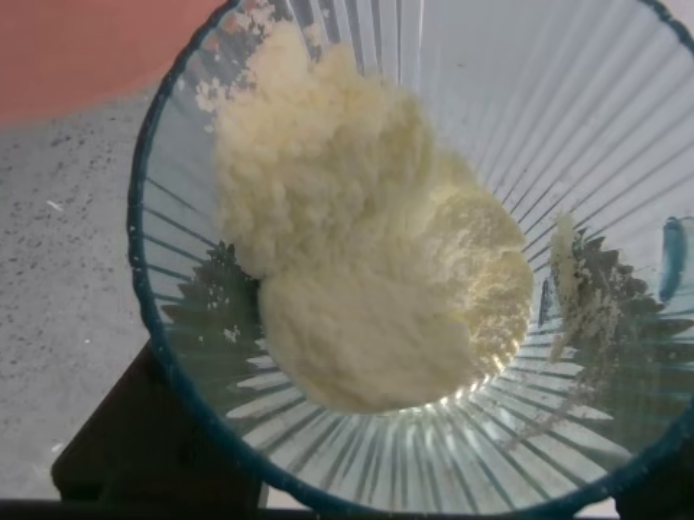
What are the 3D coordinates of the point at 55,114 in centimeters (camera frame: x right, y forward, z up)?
(-6.5, 10.7, 3.2)

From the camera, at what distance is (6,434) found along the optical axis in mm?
303

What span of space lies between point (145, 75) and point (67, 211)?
0.456ft

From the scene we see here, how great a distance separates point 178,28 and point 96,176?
0.437 ft

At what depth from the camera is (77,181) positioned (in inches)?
8.80

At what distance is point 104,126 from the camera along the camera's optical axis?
0.711 feet

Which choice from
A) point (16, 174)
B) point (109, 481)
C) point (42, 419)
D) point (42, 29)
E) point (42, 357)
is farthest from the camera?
point (42, 419)

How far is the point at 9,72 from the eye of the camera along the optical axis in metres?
0.106

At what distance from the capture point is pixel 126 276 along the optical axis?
0.304 meters

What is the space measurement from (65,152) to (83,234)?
0.054m

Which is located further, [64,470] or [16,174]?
[16,174]

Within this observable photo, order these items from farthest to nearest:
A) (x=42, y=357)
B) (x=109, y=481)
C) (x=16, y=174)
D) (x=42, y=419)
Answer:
(x=42, y=419) > (x=42, y=357) > (x=16, y=174) > (x=109, y=481)

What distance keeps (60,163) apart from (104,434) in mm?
179

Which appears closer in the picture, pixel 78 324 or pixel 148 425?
pixel 148 425

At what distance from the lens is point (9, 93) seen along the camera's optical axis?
0.340ft

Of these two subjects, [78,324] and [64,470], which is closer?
[64,470]

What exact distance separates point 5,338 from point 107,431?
22.8 cm

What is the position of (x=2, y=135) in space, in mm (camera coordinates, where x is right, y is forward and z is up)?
(-128, 181, 47)

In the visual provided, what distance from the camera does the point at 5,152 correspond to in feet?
0.611

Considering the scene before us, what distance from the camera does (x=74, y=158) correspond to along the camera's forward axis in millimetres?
214

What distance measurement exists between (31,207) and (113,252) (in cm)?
6.8

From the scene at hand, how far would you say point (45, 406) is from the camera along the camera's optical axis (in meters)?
0.322

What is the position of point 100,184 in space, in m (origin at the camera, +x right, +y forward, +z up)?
(-0.120, 0.236, 0.037)
